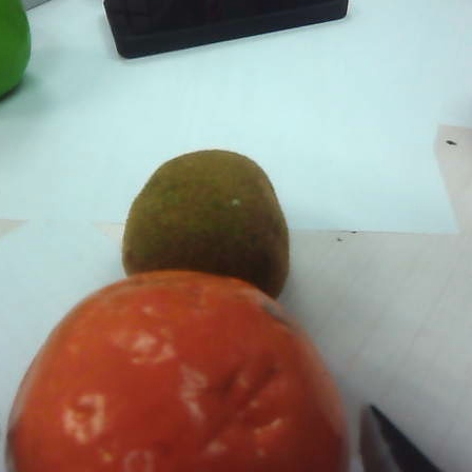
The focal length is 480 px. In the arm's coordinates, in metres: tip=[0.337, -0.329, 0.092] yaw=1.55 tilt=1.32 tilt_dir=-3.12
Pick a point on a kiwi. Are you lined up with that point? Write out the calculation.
Kiwi: pixel (208, 222)
Where the gripper would land if lowered straight down: (174, 411)
Gap right in the image: about 0.003 m
Gap up in the image: about 0.063 m
Image right, in the arm's axes = (cos(yaw), sin(yaw)) = (cos(1.55), sin(1.55)) = (0.021, 1.000)
Image up, in the arm's axes = (-sin(yaw), cos(yaw)) = (-1.000, 0.021)
Move = gap right * image right + gap up * image up = 0.003 * (0.021, 1.000) + 0.063 * (-1.000, 0.021) = (-0.063, 0.004) m
New position = tip + move = (0.337, -0.329) + (-0.063, 0.004) = (0.274, -0.325) m
Length of the move = sqrt((-0.063)^2 + 0.004^2) = 0.063 m
Lined up (within 0.02 m)? 0.063 >= 0.02, so no
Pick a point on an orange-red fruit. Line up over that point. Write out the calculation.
Orange-red fruit: pixel (179, 382)
Where the gripper would land if lowered straight down: (174, 411)
Gap right in the image: about 0.004 m
Gap up in the image: about -0.003 m
Image right, in the arm's axes = (cos(yaw), sin(yaw)) = (cos(1.55), sin(1.55)) = (0.021, 1.000)
Image up, in the arm's axes = (-sin(yaw), cos(yaw)) = (-1.000, 0.021)
Move = gap right * image right + gap up * image up = 0.004 * (0.021, 1.000) + (-0.003) * (-1.000, 0.021) = (0.003, 0.004) m
New position = tip + move = (0.337, -0.329) + (0.003, 0.004) = (0.340, -0.325) m
Length of the move = sqrt(0.003^2 + 0.004^2) = 0.005 m
Lined up to begin with (within 0.02 m)? 0.005 < 0.02, so yes
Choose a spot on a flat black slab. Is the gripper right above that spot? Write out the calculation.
Flat black slab: pixel (225, 8)
Where the gripper would land if lowered straight down: (174, 411)
Gap right in the image: about 0.003 m
Gap up in the image: about 0.308 m
Image right, in the arm's axes = (cos(yaw), sin(yaw)) = (cos(1.55), sin(1.55)) = (0.021, 1.000)
Image up, in the arm's axes = (-sin(yaw), cos(yaw)) = (-1.000, 0.021)
Move = gap right * image right + gap up * image up = 0.003 * (0.021, 1.000) + 0.308 * (-1.000, 0.021) = (-0.308, 0.009) m
New position = tip + move = (0.337, -0.329) + (-0.308, 0.009) = (0.029, -0.320) m
Length of the move = sqrt((-0.308)^2 + 0.009^2) = 0.308 m
Lined up (within 0.02 m)? 0.308 >= 0.02, so no
